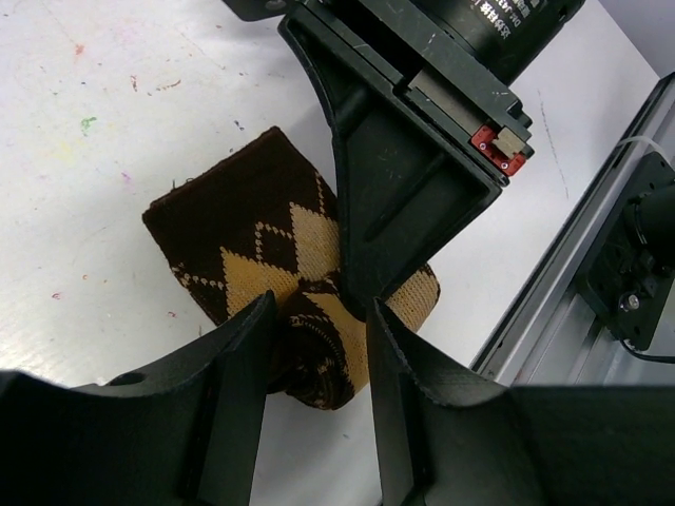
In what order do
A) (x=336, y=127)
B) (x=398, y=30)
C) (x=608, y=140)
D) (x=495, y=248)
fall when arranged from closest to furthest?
1. (x=398, y=30)
2. (x=336, y=127)
3. (x=495, y=248)
4. (x=608, y=140)

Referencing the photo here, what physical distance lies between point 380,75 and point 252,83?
11.1cm

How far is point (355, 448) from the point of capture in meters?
0.190

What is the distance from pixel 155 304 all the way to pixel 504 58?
0.166 metres

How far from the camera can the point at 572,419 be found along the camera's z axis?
0.032m

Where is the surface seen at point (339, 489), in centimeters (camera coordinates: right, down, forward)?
(0.1, 10.4, 18.1)

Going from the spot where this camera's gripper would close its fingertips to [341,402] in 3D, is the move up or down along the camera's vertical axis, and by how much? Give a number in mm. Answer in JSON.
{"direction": "down", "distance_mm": 41}

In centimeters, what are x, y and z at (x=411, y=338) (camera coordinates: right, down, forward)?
(1.9, 2.1, 10.2)

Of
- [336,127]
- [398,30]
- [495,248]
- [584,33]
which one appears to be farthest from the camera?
[584,33]

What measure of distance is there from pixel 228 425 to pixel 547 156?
1.061ft

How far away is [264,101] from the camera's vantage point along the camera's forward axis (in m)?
0.228

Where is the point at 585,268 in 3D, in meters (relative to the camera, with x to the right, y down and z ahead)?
(0.172, 0.009, 0.282)

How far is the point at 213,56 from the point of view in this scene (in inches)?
8.78

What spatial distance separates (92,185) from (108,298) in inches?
2.01

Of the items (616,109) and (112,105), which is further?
(616,109)

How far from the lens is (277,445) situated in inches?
6.93

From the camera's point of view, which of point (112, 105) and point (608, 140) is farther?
point (608, 140)

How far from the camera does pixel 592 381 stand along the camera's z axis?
0.260m

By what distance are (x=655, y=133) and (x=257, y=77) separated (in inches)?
16.01

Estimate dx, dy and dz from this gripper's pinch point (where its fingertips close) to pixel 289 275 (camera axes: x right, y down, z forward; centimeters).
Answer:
(-1.4, -0.9, 2.7)

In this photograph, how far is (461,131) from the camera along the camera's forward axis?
0.140 metres

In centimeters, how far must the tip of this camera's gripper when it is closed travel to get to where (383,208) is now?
4.5

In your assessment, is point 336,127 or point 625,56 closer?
point 336,127

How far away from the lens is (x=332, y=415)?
0.622ft

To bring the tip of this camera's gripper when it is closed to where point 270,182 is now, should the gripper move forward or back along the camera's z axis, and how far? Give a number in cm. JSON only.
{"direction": "forward", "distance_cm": 3.4}

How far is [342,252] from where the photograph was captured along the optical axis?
0.556 ft

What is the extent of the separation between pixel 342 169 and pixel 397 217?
0.093 ft
